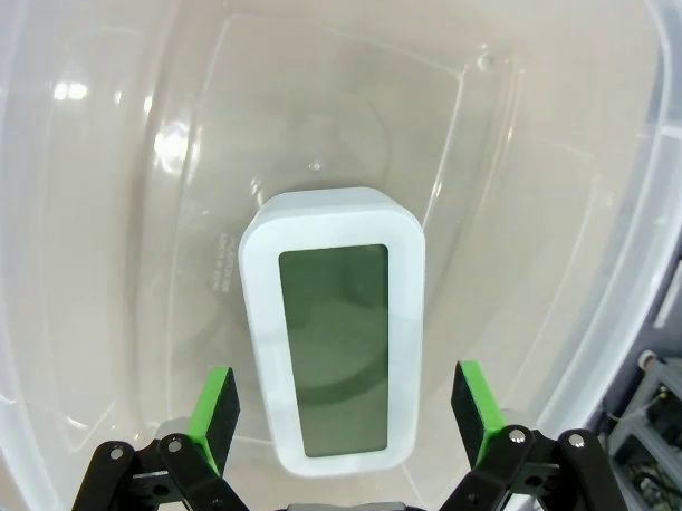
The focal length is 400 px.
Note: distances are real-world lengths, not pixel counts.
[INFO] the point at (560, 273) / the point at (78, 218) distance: 27 centimeters
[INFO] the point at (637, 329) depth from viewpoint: 11 centimeters
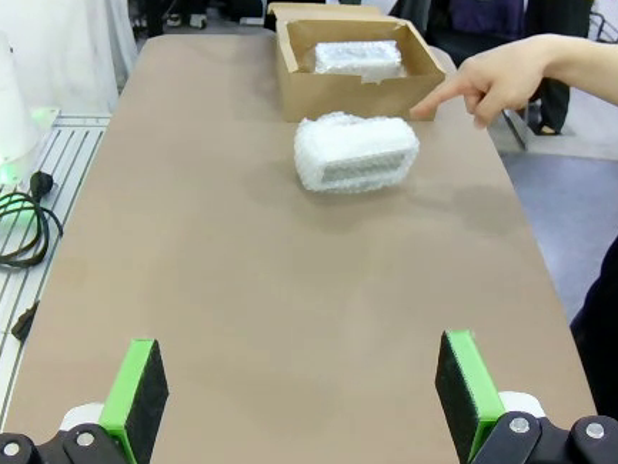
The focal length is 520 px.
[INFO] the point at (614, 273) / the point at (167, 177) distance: 62 centimeters
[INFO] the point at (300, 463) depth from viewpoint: 43 centimeters
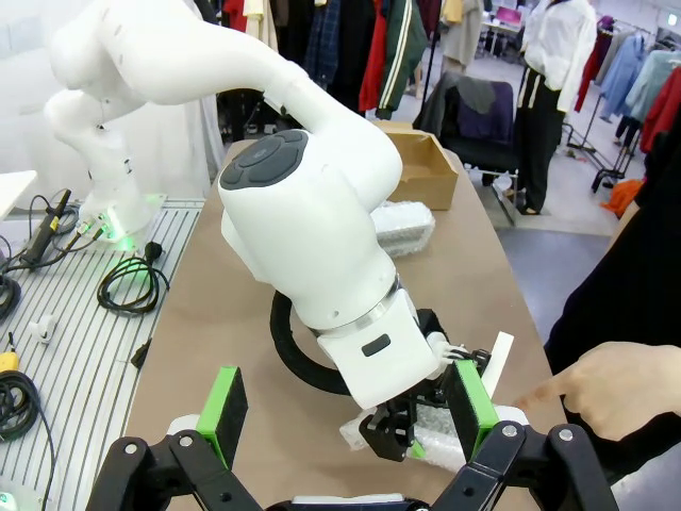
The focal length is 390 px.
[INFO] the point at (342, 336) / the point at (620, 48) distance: 348 centimeters
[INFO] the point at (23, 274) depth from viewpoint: 75 centimeters
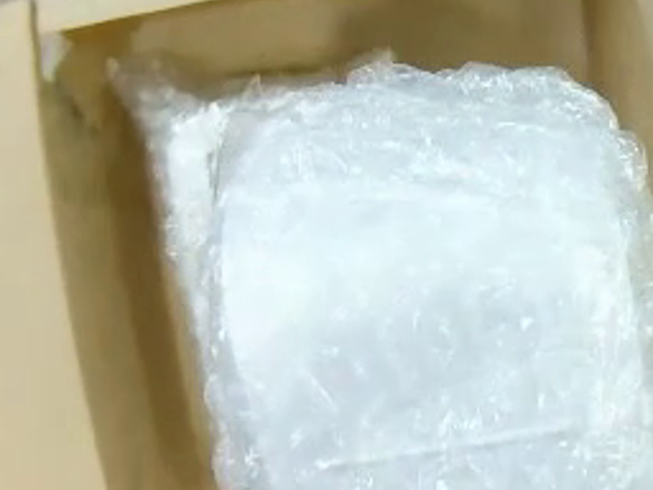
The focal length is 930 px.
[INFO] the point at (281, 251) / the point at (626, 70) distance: 20 centimeters
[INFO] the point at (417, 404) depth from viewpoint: 11 centimeters
